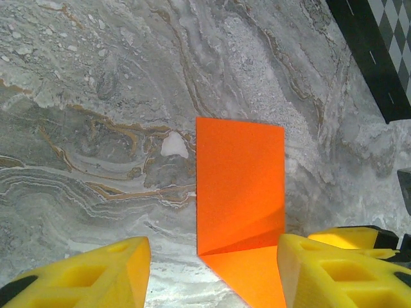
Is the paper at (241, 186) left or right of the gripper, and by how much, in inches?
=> 1.0 in to the right
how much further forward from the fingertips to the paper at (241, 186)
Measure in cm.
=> 11.0 cm
